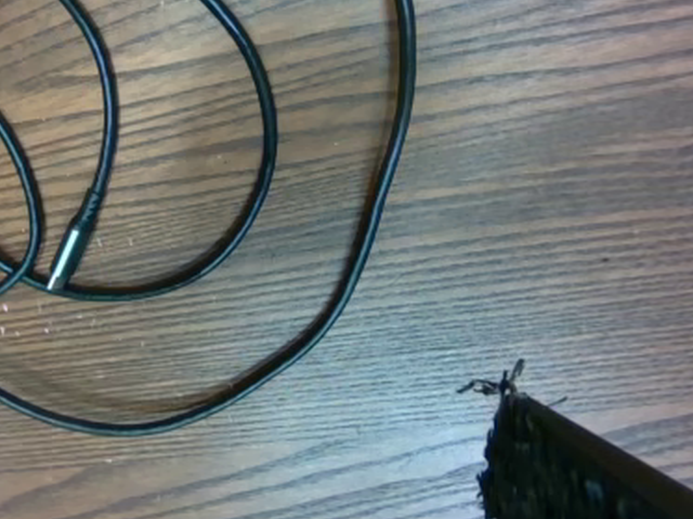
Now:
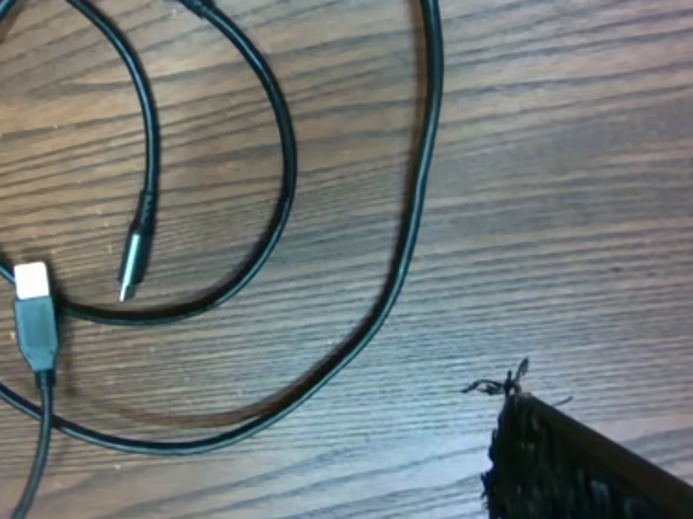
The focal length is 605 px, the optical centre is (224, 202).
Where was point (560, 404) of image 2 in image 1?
[553, 401]
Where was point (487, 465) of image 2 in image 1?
[481, 463]
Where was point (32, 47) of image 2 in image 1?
[19, 39]
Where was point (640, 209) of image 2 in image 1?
[629, 199]
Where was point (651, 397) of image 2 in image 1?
[640, 386]
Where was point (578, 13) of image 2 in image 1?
[567, 3]
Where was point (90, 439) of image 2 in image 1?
[80, 434]
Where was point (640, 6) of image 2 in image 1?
out of view
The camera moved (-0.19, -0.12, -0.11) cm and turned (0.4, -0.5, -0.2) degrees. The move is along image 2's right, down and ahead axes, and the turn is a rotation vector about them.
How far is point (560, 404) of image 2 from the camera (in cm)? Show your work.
Same point in image 1: (553, 401)
Lens distortion: small
Without the rotation = (553, 401) rotated by (-0.4, 0.5, 0.2) degrees = (560, 408)
Shift in y = 408 - 404 = 4 px, too small to triangulate
Depth ≈ 21.6 cm
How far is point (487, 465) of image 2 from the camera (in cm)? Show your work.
Same point in image 1: (481, 463)
Lens distortion: small
Without the rotation = (481, 463) rotated by (-0.4, 0.5, 0.2) degrees = (487, 470)
Shift in y = 470 - 465 = 5 px, too small to triangulate
Depth ≈ 22.8 cm
